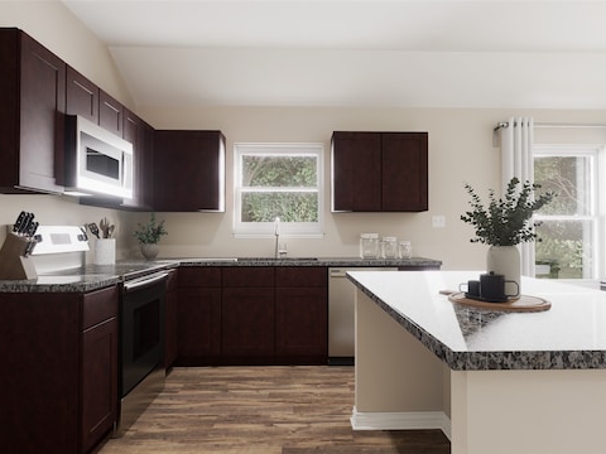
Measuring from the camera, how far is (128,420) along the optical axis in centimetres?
251

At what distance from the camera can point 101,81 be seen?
12.1 ft

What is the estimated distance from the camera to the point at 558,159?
459 centimetres

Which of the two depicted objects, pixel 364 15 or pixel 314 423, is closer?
pixel 314 423

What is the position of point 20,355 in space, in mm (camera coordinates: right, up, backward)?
(-1328, -603, -2009)

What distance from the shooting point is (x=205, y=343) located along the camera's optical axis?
3.72 meters

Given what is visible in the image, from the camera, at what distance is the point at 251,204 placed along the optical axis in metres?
4.51

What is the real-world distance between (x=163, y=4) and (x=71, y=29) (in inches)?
28.2

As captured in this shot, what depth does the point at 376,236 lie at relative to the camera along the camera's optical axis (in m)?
4.27

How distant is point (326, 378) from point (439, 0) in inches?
118

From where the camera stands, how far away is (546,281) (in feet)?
7.32

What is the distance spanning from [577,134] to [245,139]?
353 cm

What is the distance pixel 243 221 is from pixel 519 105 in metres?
3.16

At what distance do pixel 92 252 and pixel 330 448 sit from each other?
233cm

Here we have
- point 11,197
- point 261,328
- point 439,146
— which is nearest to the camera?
point 11,197

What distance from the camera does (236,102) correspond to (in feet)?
14.3

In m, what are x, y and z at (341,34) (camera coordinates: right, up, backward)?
(0.33, 1.65, -3.60)

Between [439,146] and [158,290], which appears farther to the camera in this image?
[439,146]

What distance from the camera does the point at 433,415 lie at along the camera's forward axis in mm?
2456

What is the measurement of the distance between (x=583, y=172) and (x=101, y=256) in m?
4.89

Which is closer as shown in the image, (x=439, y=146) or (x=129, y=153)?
(x=129, y=153)

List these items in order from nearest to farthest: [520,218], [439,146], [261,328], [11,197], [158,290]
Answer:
[520,218], [11,197], [158,290], [261,328], [439,146]

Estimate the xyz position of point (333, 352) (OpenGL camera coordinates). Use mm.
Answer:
(274, -1107, -3719)
